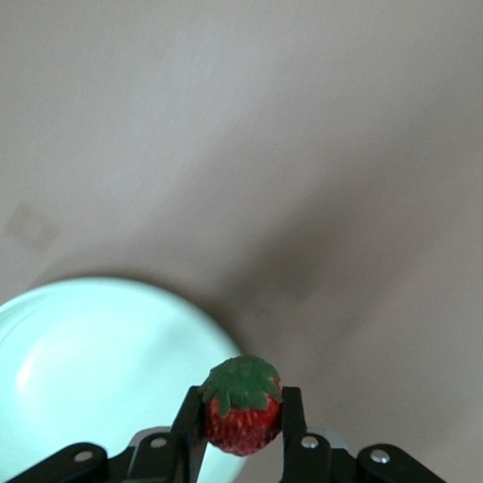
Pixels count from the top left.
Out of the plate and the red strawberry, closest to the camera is the red strawberry.
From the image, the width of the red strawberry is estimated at 0.026 m.
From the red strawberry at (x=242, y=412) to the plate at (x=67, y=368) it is 0.187 m.
